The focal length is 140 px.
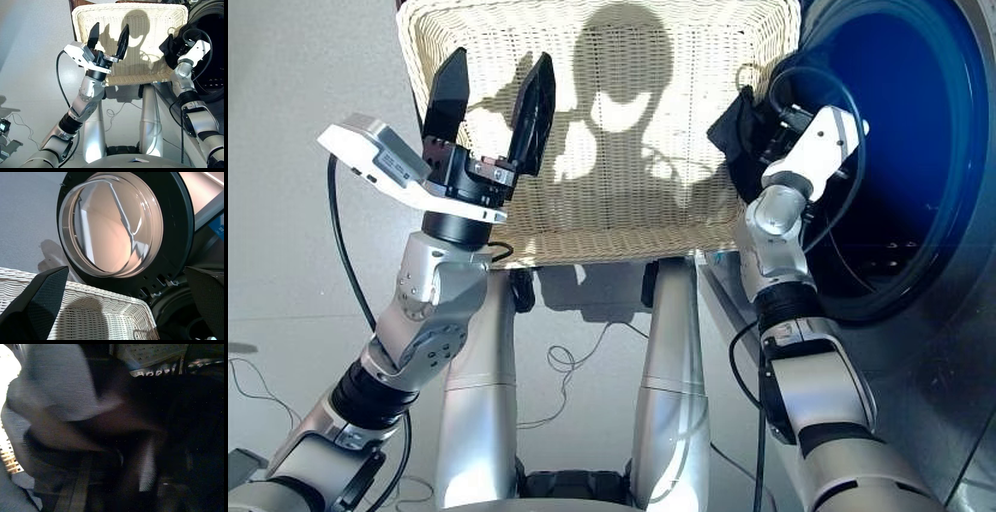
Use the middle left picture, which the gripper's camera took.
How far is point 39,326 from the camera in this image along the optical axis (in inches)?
2.69

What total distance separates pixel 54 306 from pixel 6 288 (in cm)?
15.8

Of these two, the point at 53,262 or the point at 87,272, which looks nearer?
the point at 87,272

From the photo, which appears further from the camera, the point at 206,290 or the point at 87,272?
the point at 87,272

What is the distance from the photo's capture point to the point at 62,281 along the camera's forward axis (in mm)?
97

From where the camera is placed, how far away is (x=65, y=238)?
39.4 cm

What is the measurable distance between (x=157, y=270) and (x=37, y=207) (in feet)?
2.852

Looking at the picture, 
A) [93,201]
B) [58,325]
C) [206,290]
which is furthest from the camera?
[93,201]

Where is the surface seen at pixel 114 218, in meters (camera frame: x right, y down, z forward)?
(0.008, -0.094, 0.333)

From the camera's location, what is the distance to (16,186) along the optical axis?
2.842 ft

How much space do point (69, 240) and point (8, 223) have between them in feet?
1.623

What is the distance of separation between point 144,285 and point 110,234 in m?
0.163

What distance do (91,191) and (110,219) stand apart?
0.274 feet

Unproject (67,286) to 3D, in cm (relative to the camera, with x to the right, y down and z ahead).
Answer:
(-7.4, 4.9, 23.1)

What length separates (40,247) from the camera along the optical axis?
717 millimetres

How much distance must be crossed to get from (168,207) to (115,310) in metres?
0.262

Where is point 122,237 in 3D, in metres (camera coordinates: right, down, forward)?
(0.027, -0.048, 0.333)

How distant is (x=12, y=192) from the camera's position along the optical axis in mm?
820

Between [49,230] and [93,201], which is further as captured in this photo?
[49,230]

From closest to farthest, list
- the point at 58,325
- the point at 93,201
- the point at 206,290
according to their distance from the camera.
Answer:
the point at 206,290 → the point at 58,325 → the point at 93,201

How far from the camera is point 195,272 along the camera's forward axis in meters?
0.097

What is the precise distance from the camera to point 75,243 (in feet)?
1.407

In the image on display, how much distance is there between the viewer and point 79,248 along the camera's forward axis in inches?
16.99
